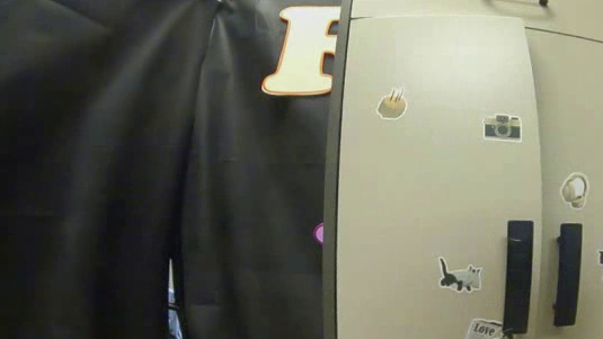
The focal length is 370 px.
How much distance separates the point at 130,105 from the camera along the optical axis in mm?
647

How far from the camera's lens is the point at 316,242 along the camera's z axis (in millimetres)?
773

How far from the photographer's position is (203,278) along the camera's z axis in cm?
76.8

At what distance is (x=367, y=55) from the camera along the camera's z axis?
0.455 metres

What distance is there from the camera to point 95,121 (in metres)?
0.564

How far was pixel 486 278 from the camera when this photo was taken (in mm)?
342

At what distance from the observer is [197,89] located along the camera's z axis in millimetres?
862

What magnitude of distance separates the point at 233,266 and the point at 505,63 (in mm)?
700

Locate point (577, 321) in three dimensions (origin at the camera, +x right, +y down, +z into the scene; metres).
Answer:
(0.334, 0.205, 0.308)

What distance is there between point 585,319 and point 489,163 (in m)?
0.263

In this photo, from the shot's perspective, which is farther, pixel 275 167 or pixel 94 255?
pixel 275 167

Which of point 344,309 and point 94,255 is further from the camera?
point 94,255

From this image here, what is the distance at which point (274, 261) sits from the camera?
2.554ft

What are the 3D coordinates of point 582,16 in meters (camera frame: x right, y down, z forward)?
(0.414, -0.316, 0.405)

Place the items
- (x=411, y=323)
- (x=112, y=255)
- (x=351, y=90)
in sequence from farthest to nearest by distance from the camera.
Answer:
(x=112, y=255)
(x=351, y=90)
(x=411, y=323)

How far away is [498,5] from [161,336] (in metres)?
0.942

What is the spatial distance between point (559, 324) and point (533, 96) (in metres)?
0.327

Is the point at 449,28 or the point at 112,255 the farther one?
the point at 112,255

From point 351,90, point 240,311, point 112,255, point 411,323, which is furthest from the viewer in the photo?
point 240,311

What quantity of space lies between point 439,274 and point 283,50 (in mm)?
710

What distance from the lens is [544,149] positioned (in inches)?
14.67

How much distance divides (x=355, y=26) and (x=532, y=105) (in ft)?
0.880

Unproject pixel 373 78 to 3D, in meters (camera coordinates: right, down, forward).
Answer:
(0.085, -0.134, 0.442)
